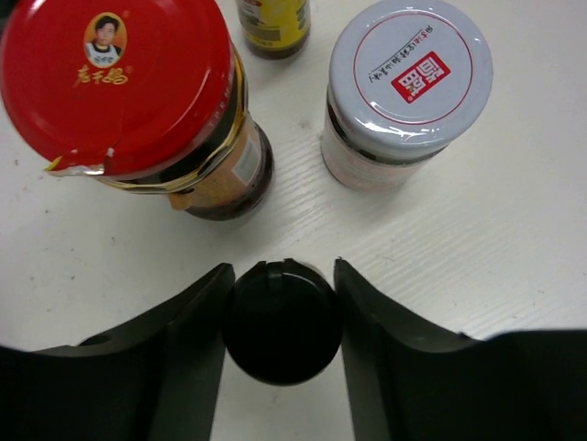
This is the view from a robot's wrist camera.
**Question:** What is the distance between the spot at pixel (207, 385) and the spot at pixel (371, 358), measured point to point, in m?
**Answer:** Around 0.05 m, point to point.

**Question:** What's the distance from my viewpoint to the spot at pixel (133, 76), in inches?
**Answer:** 4 in.

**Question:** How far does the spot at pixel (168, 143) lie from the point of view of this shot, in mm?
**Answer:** Its depth is about 96 mm.

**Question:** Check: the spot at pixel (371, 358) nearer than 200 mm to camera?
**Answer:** Yes

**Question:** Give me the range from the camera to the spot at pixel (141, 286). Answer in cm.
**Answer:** About 23 cm.

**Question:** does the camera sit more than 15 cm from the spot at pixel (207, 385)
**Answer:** No

